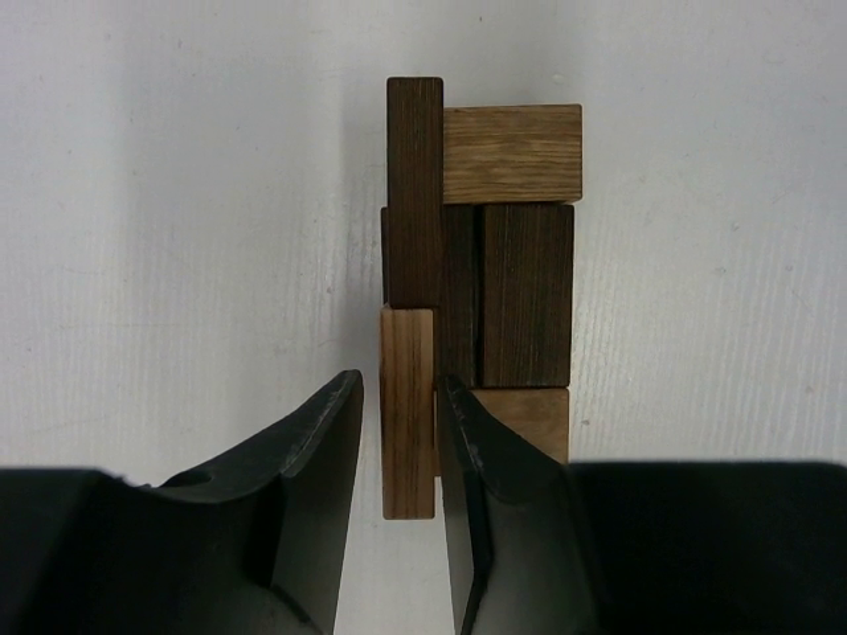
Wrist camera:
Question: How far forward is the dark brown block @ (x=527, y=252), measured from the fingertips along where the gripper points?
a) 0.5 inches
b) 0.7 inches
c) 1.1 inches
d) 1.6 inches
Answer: d

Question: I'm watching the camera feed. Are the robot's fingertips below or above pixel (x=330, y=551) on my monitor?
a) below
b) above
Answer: b

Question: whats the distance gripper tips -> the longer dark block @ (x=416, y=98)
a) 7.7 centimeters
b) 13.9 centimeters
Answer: a

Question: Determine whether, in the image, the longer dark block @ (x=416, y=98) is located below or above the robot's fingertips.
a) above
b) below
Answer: a

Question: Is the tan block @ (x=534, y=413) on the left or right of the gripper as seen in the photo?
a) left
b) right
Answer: b

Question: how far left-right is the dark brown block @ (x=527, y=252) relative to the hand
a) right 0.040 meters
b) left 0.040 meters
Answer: a

